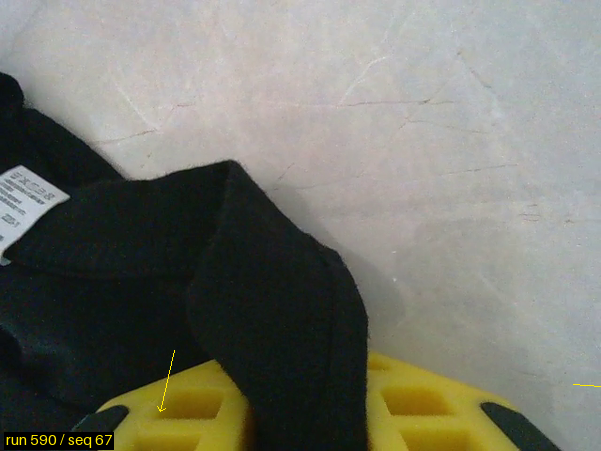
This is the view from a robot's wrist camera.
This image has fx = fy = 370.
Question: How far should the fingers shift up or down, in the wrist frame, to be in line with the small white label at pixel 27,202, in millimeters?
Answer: Up 26 mm.

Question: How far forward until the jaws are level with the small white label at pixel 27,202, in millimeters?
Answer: About 44 mm.

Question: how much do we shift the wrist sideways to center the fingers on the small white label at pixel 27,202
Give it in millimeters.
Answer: Left 90 mm.

